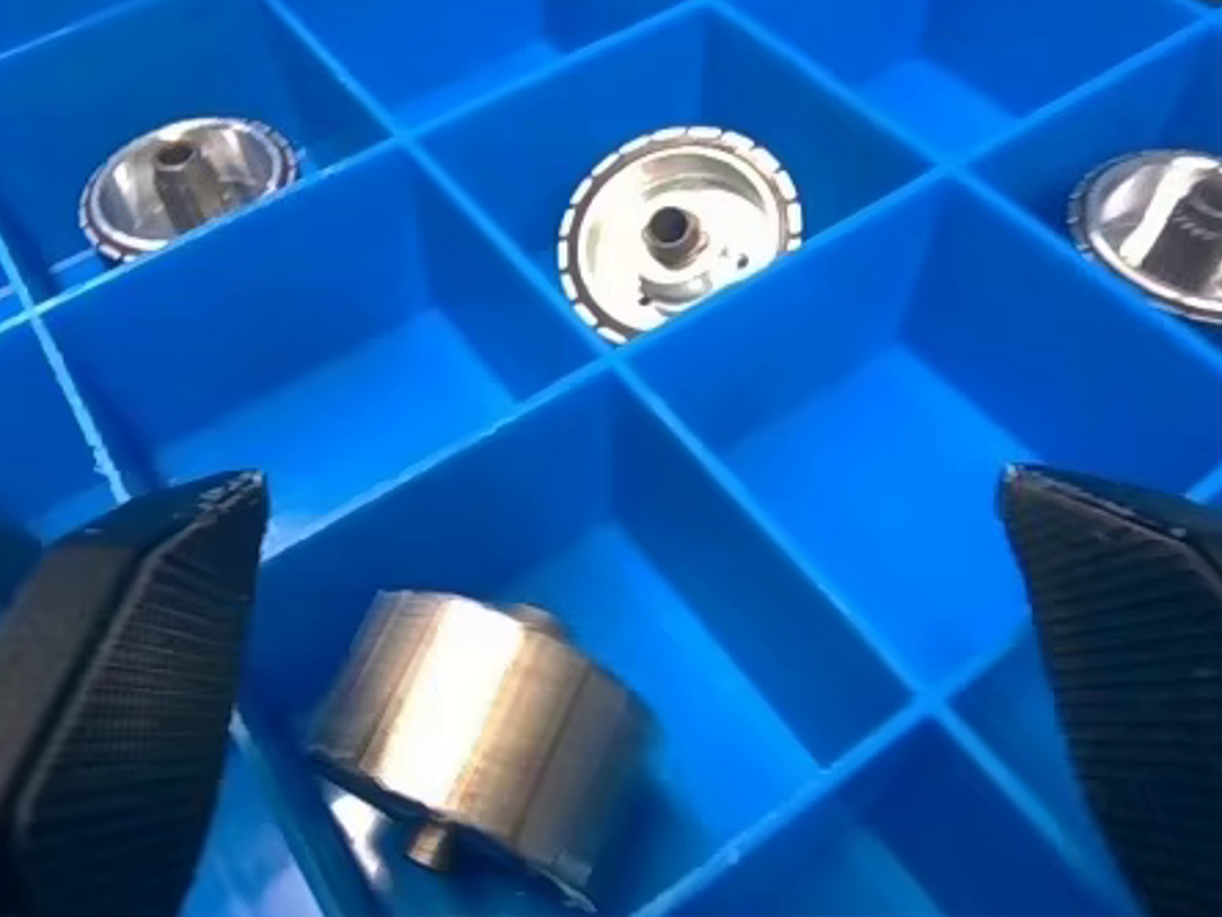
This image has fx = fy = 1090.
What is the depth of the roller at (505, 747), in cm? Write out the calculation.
Actual span ≈ 3.5 cm
Edges: (332, 685), (627, 791)
Apparent span = √((627 - 332)² + (791 - 685)²) = 313 px
Distance = focal length × actual span / apparent span = 1090 × 3.5 / 313 = 12.2 cm
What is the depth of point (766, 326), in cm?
15.0
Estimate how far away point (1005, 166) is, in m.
0.156
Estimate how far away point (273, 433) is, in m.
0.174
